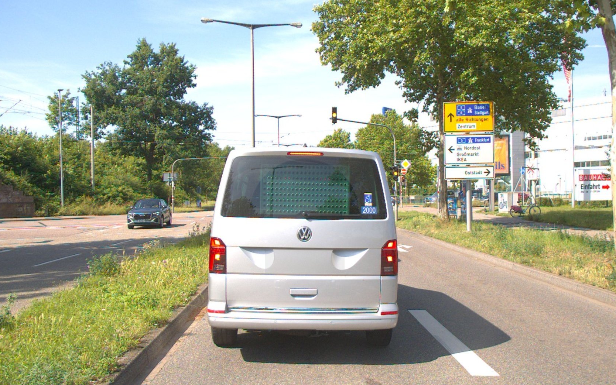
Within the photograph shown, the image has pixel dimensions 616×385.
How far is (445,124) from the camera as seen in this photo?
76.8ft

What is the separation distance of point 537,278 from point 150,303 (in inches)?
308

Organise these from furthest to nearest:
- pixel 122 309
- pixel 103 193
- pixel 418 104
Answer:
pixel 103 193 > pixel 418 104 > pixel 122 309

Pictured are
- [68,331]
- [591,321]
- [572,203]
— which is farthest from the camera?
[572,203]

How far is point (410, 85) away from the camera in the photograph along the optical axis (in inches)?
983

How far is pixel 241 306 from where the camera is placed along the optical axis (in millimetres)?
5375

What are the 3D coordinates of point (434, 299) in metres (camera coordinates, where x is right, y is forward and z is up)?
(1.91, 8.97, -1.54)

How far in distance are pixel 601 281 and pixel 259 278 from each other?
694 cm

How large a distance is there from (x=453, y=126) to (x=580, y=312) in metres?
15.9

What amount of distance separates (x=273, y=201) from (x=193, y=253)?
7635 mm

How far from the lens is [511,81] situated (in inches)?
888

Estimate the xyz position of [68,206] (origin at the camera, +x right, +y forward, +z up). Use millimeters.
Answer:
(-20688, 51781, -1201)

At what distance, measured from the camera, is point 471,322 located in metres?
7.38

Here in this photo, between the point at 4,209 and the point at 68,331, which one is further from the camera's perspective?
the point at 4,209

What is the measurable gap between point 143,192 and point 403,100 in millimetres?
46026

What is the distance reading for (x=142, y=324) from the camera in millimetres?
6086

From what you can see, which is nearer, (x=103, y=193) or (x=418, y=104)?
(x=418, y=104)

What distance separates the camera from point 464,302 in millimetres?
8793

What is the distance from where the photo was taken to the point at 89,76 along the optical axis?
253ft

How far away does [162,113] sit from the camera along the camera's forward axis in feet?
248

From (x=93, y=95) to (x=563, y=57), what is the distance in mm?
63654

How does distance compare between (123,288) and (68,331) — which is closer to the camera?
(68,331)

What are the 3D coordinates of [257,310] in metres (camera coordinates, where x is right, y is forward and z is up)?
(-0.45, 5.32, -1.00)
